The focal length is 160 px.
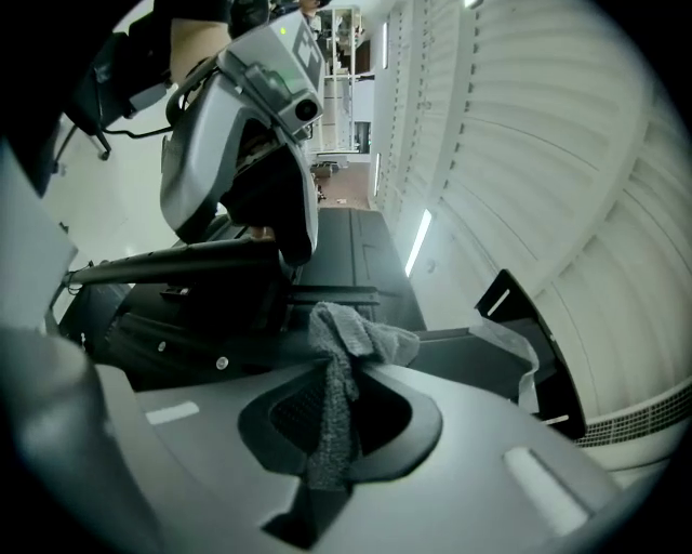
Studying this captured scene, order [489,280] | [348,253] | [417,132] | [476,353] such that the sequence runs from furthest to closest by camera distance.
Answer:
1. [417,132]
2. [489,280]
3. [348,253]
4. [476,353]

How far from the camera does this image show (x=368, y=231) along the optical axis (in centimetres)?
47.1

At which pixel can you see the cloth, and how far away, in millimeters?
(356, 335), 102 millimeters

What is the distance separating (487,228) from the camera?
4.045ft

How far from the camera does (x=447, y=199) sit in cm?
183.1

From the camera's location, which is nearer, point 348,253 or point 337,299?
point 337,299

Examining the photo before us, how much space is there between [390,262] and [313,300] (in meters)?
0.226

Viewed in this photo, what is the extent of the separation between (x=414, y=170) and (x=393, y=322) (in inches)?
132.98

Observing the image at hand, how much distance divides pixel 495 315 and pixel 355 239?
352 millimetres

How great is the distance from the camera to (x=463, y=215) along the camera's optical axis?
156.2cm

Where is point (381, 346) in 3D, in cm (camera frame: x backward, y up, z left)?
(-10.3, -4.7, -2.3)

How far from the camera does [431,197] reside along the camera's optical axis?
1999 millimetres

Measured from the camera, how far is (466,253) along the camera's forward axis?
1558 millimetres

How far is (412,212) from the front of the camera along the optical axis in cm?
289.5

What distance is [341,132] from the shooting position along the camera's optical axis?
3.490 metres

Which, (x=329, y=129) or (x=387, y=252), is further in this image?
(x=329, y=129)

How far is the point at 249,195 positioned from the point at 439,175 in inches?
95.46

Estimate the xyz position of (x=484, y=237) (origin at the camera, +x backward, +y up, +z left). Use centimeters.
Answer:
(-127.2, 37.7, -132.9)
